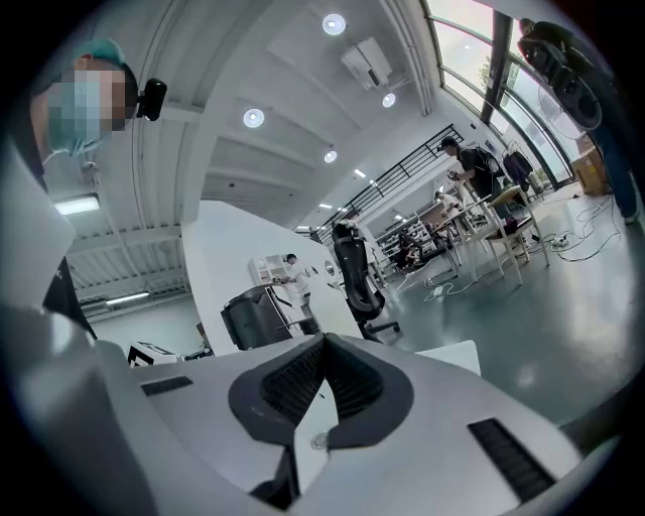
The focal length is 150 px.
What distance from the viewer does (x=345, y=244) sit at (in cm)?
122.9

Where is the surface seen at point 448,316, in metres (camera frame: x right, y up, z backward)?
(1.066, -0.497, -1.054)

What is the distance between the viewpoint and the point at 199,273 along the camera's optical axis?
64.86 inches

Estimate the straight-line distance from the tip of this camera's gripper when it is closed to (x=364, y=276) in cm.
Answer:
125.0

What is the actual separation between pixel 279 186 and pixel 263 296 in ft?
20.51

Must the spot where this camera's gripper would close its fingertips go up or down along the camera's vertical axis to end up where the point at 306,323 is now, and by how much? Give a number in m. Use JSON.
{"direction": "down", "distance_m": 0.121}

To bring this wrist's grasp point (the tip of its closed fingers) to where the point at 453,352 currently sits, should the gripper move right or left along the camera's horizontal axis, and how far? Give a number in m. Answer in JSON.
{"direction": "right", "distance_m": 0.246}

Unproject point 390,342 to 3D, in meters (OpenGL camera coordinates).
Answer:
(0.603, -0.765, -1.244)

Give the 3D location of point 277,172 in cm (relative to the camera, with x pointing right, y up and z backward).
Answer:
(-198.7, 362.6, -573.1)

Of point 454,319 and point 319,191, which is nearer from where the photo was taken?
point 454,319

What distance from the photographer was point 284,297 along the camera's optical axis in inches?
75.29

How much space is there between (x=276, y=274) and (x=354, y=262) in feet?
8.05

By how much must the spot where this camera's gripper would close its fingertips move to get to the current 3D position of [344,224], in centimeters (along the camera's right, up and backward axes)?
(16.8, 35.0, -115.4)

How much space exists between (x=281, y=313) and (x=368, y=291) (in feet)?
3.56

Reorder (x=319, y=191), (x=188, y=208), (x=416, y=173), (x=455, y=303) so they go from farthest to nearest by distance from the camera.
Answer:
1. (x=319, y=191)
2. (x=416, y=173)
3. (x=188, y=208)
4. (x=455, y=303)

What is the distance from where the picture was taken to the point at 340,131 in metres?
4.96

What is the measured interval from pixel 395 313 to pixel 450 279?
0.95 m

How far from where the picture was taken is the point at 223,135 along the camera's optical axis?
332.8 cm

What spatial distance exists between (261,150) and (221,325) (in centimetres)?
558.2

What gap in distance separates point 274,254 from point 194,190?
7.851 ft

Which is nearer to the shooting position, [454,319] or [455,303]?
[454,319]

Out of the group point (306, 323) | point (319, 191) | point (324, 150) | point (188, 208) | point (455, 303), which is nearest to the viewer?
point (306, 323)

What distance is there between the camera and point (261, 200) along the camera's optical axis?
6.65m

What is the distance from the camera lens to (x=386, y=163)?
5.44 m

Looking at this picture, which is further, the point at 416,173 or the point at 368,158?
the point at 368,158

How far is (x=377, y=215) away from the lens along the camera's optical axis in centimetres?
584.5

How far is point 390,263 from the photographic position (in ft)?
18.95
